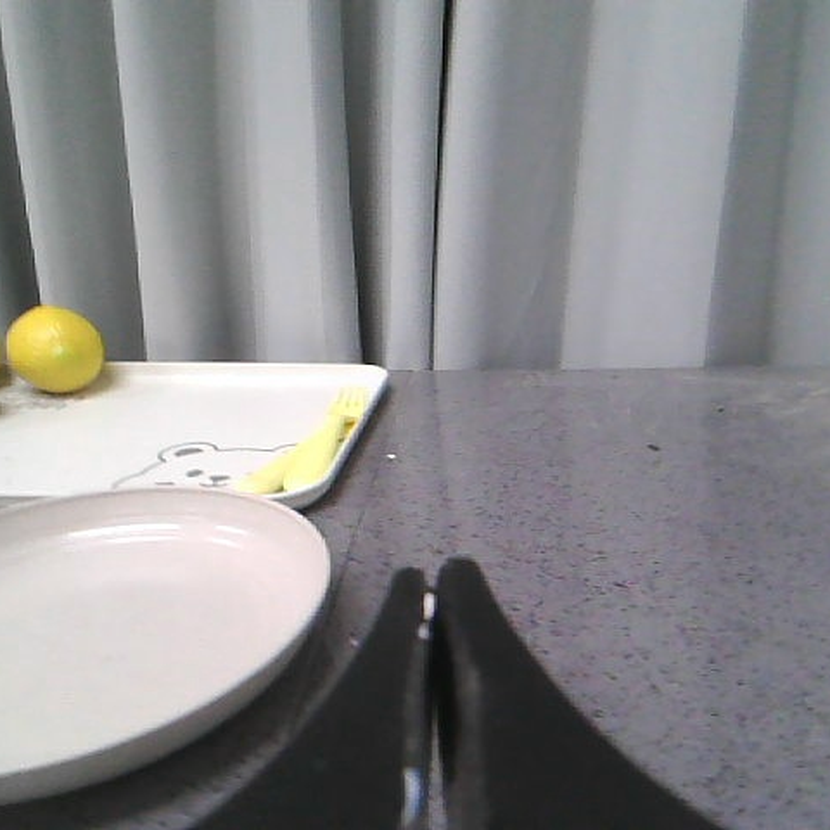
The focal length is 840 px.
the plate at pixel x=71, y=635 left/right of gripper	Left.
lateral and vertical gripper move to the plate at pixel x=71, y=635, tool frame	0.14 metres left, then 0.14 metres down.
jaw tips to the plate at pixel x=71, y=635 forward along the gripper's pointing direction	0.19 metres.
